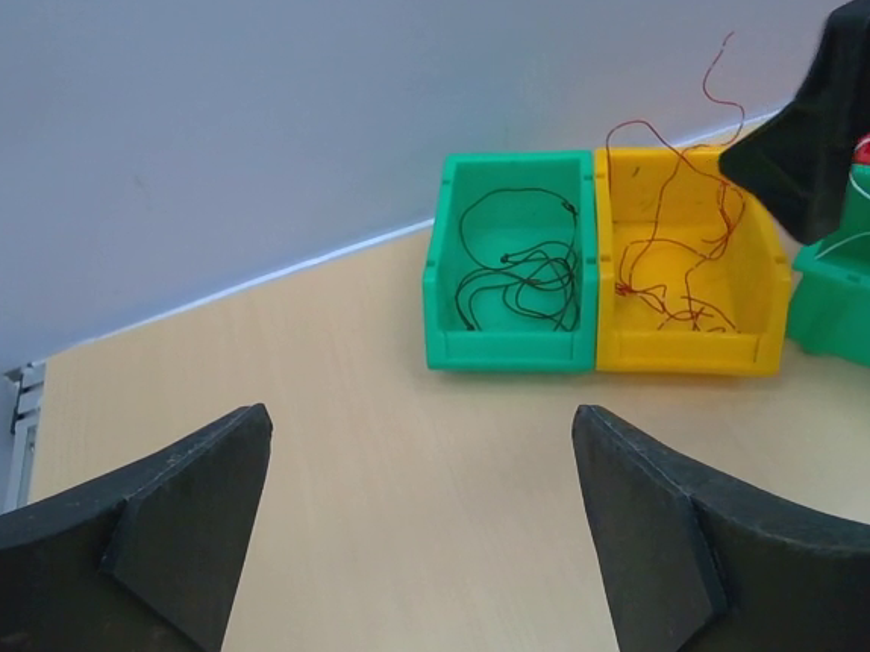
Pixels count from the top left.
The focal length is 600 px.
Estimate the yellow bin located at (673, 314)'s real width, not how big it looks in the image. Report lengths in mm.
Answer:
Approx. 120 mm
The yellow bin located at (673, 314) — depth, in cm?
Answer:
Approx. 45.4 cm
